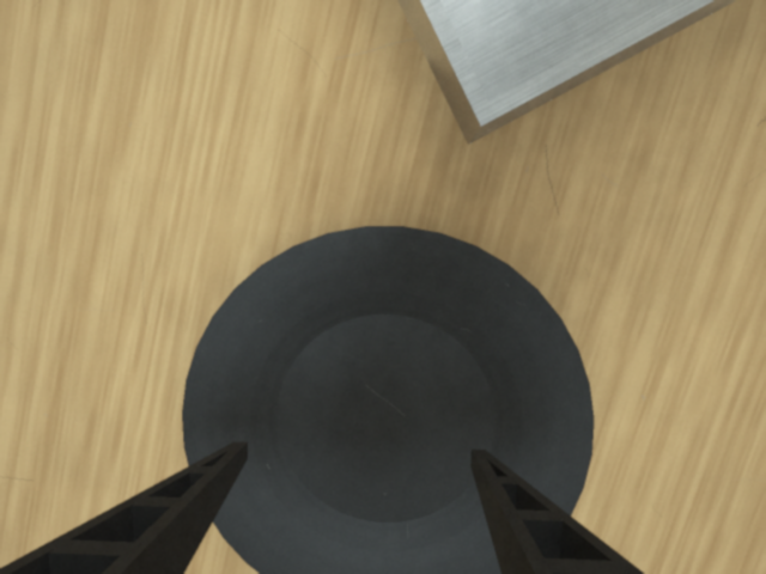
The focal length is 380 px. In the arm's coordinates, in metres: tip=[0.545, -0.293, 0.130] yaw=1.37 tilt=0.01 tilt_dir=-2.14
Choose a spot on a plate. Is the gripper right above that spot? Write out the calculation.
Plate: at (383, 403)
Where the gripper would land: (366, 409)
Error right in the picture ≈ 0.007 m
Error up in the picture ≈ 0.004 m
Picture right, in the arm's axes = (cos(yaw), sin(yaw)) = (cos(1.37), sin(1.37)) = (0.199, 0.980)
Picture up, in the arm's axes = (-sin(yaw), cos(yaw)) = (-0.980, 0.199)
Move = error right * picture right + error up * picture up = 0.007 * (0.199, 0.980) + 0.004 * (-0.980, 0.199) = (-0.003, 0.008) m
Target = tip + move = (0.545, -0.293) + (-0.003, 0.008) = (0.542, -0.285) m
Distance to move = sqrt((-0.003)^2 + 0.008^2) = 0.009 m
Lined up (within 0.02 m)? 0.009 < 0.02, so yes
